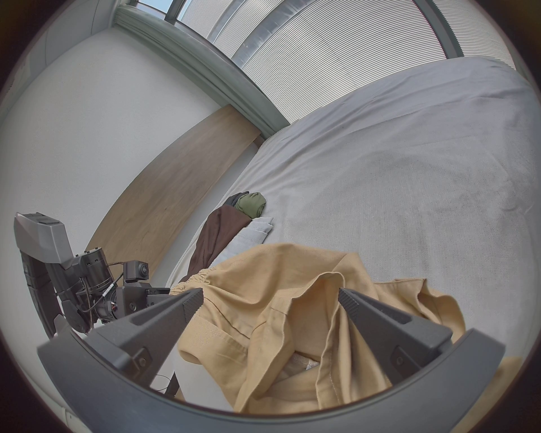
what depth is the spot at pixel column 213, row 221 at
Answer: Close to 0.459 meters.
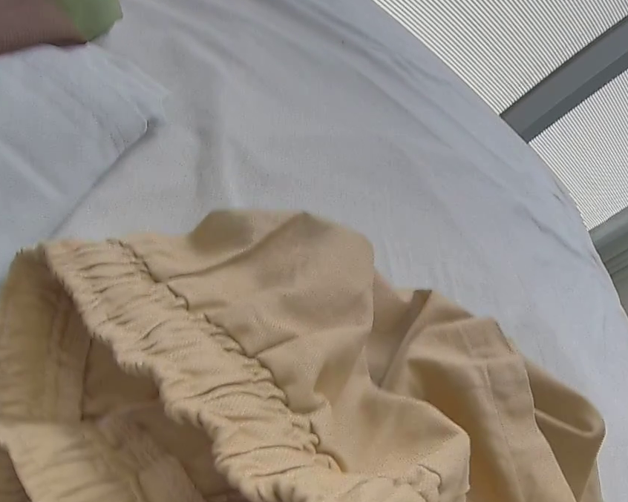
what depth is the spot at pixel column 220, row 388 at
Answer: Close to 0.083 meters.
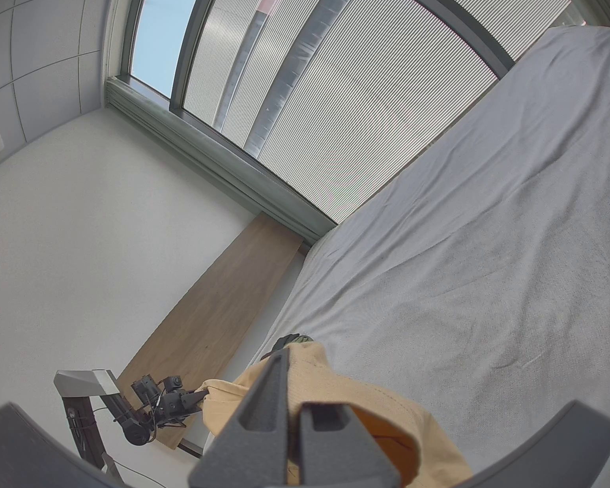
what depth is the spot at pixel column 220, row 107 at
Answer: Close to 1.224 meters.
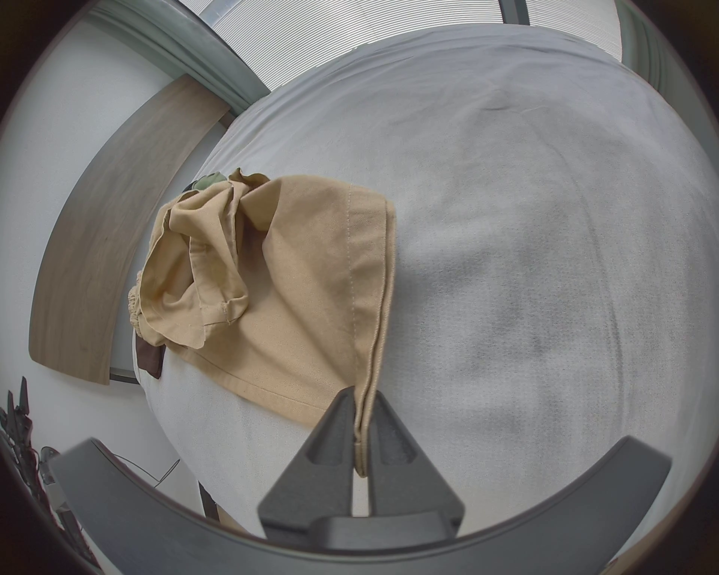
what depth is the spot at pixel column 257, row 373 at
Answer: Close to 0.133 meters.
